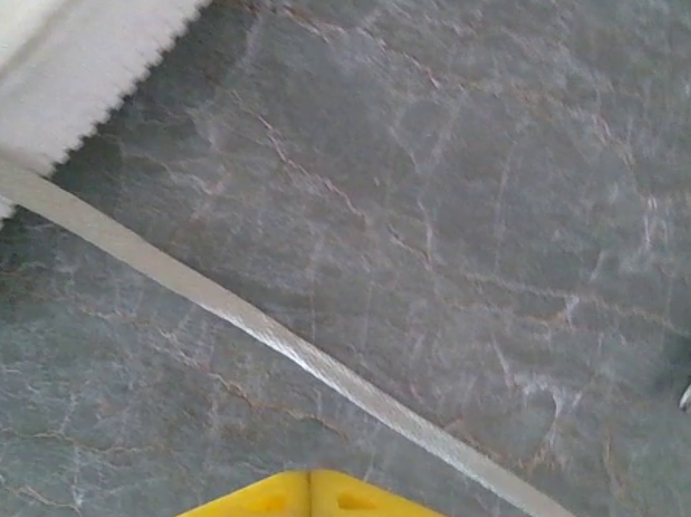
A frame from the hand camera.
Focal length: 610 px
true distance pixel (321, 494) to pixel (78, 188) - 14.1 cm
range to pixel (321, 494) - 8.1 cm
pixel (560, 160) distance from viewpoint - 20.9 cm
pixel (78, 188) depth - 18.4 cm
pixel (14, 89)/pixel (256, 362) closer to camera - pixel (14, 89)
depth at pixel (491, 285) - 20.3 cm
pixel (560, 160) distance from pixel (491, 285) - 4.9 cm
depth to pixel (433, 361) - 19.9 cm
